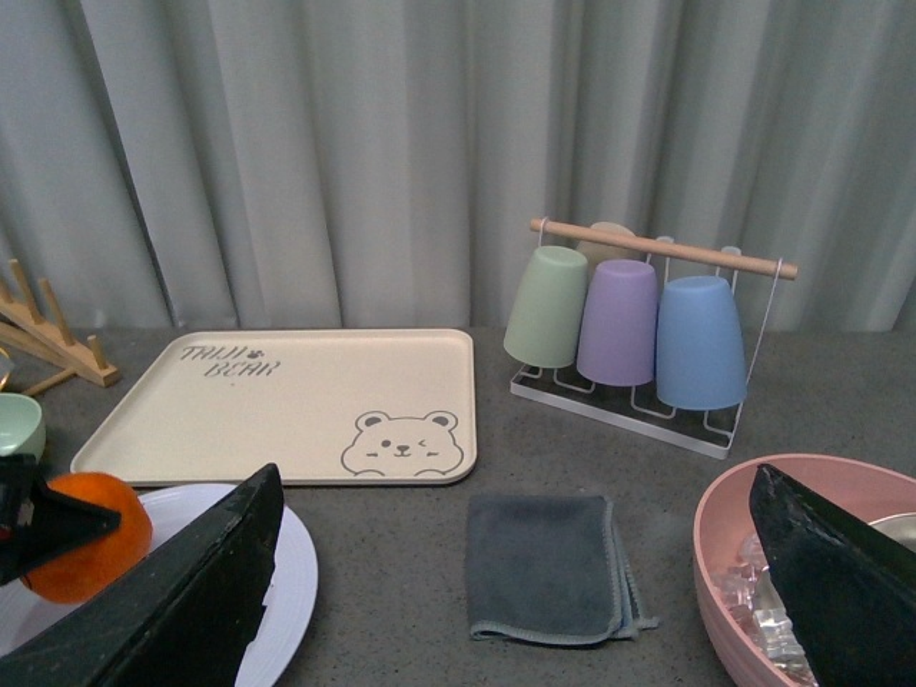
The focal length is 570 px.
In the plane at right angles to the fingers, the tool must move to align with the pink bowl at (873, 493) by 28 centimeters to the right and 21 centimeters down.
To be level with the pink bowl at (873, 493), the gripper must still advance 22 centimeters.
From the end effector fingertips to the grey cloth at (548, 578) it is 36 centimeters.
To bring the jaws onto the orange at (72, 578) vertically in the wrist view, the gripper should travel 23 centimeters down.
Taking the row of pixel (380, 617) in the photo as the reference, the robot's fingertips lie above it.
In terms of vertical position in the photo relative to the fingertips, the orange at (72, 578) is further down.
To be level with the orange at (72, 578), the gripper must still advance 16 centimeters.
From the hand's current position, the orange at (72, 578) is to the left.
